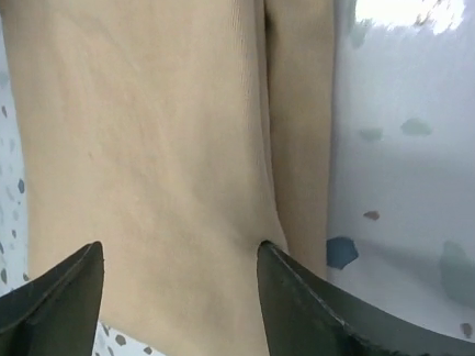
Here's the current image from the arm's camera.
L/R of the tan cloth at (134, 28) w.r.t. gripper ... left
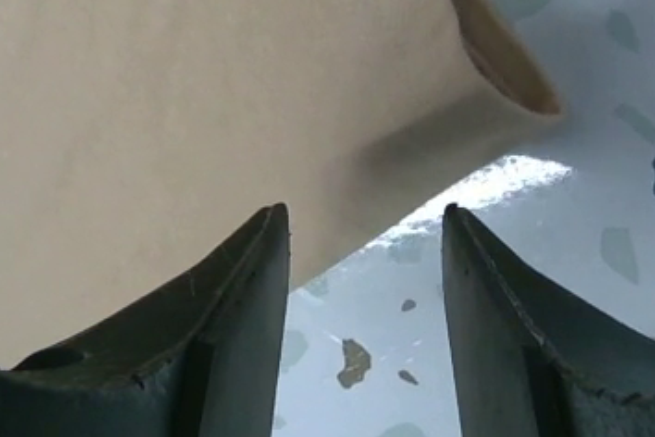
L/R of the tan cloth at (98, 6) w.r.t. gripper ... left
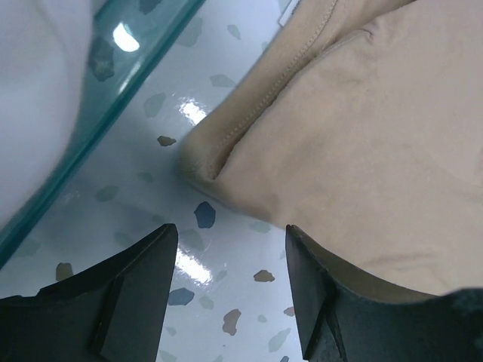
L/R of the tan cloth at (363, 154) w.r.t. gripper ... right
